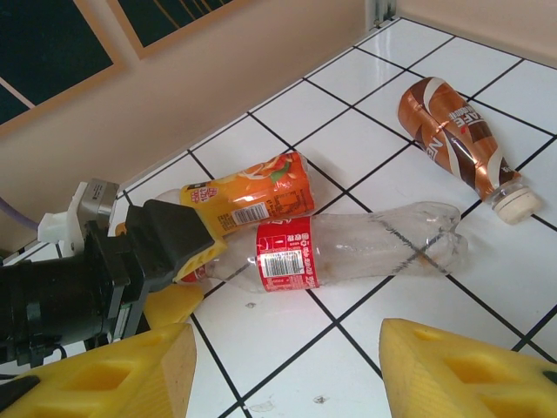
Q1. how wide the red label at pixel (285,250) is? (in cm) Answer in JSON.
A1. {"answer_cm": 4.4}

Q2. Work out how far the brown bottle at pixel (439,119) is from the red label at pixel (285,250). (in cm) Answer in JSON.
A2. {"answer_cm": 20.0}

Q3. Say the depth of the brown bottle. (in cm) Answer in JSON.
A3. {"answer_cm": 33.0}

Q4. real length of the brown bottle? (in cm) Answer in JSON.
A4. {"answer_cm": 16.3}

